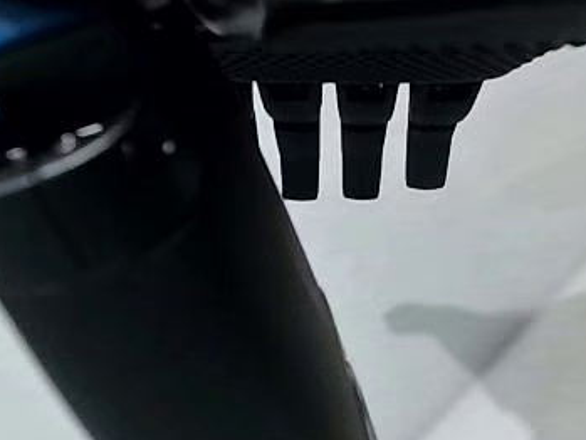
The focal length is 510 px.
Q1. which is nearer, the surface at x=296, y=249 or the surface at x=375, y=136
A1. the surface at x=296, y=249

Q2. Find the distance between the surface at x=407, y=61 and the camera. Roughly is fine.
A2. around 3 in

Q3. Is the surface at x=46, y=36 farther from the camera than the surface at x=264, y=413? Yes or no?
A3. no

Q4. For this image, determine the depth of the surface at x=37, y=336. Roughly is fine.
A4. around 3 in

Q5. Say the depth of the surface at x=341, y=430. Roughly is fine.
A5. around 4 in

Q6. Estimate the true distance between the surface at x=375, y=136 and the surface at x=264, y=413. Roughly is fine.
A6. around 4 in

